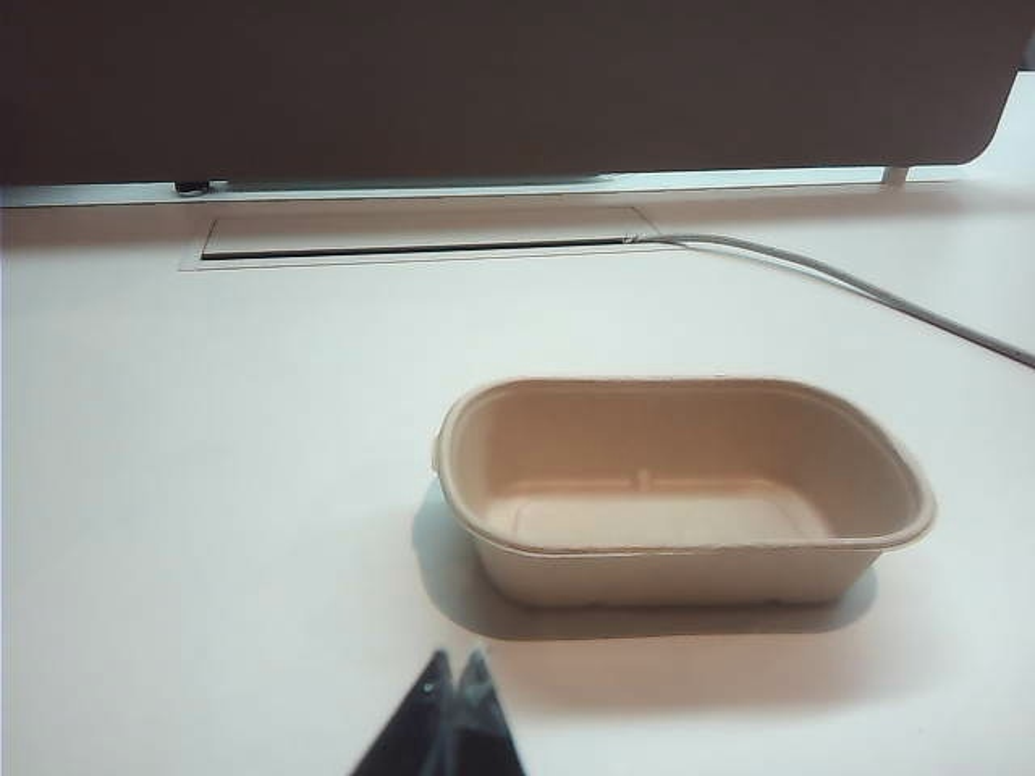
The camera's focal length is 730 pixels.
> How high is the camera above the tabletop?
around 224 millimetres
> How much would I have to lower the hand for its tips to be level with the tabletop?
around 141 millimetres
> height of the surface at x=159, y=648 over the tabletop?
around 0 millimetres
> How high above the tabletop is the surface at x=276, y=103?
around 89 millimetres
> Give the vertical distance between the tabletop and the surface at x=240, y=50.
around 128 millimetres
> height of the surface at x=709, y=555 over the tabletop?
around 42 millimetres
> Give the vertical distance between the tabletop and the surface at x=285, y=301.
around 0 millimetres
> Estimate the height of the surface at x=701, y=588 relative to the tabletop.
around 18 millimetres
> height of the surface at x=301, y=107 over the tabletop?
around 86 millimetres
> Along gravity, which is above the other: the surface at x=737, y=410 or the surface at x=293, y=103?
the surface at x=293, y=103
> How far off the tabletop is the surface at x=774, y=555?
around 40 millimetres
